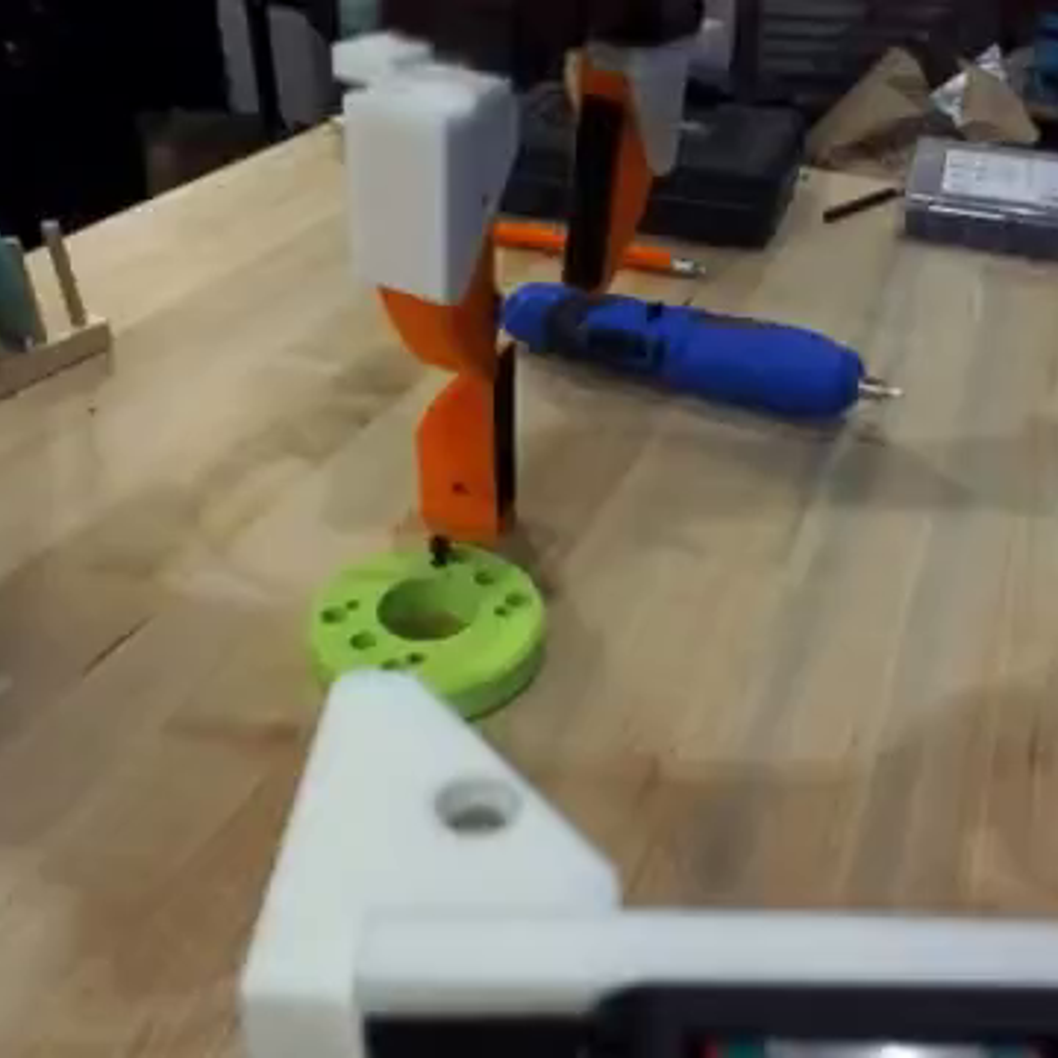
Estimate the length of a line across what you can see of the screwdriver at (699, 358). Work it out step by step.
True size ~ 4.4 cm
Opposite edges: (693, 392), (709, 311)
Size in the image = sqrt((709 - 693)**2 + (392 - 311)**2) = 83 px
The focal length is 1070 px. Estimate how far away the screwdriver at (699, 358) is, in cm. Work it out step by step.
Distance from the camera = focal length * true size / size in the image = 1070 * 4.4 / 83 = 56.7 cm
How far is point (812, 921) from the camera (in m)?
0.103
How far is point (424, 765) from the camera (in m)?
0.138
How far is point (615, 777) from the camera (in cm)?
36.6
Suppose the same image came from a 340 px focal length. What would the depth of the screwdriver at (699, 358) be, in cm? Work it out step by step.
Distance from the camera = focal length * true size / size in the image = 340 * 4.4 / 83 = 18.0 cm
